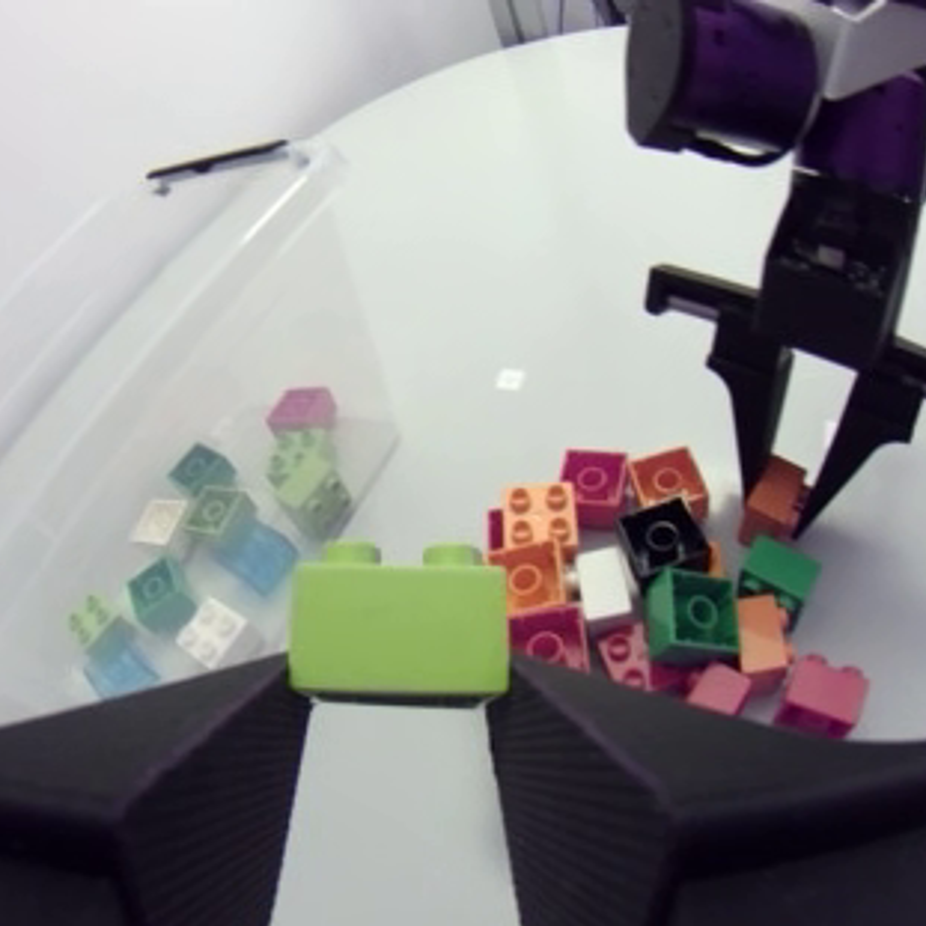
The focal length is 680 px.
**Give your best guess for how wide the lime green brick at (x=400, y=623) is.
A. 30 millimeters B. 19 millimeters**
B.

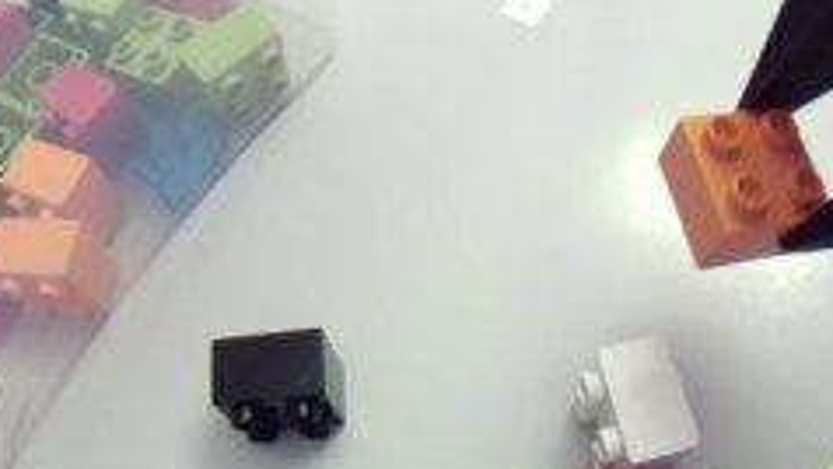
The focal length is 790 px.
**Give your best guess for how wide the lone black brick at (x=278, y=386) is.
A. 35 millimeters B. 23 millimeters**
A.

